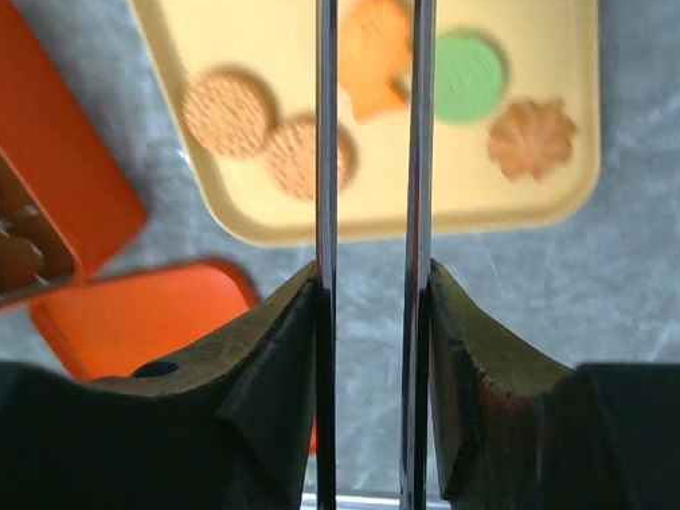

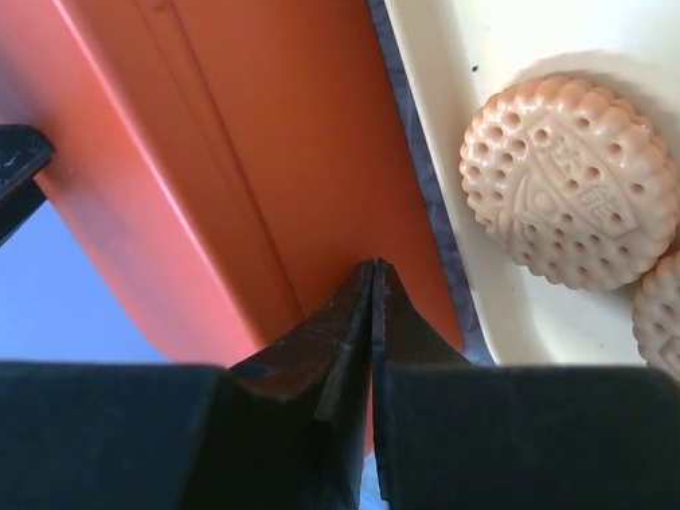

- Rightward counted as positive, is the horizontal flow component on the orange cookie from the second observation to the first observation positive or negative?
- Negative
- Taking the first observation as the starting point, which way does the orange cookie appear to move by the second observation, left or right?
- Right
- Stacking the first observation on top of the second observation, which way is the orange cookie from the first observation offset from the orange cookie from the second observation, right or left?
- Left
